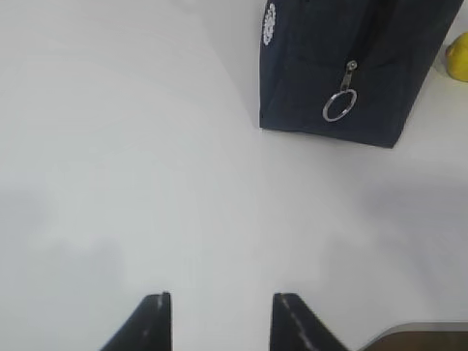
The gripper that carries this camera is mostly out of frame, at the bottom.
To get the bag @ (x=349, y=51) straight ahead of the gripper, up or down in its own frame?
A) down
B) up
B) up
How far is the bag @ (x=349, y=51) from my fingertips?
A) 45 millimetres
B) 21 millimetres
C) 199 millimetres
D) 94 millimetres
C) 199 millimetres
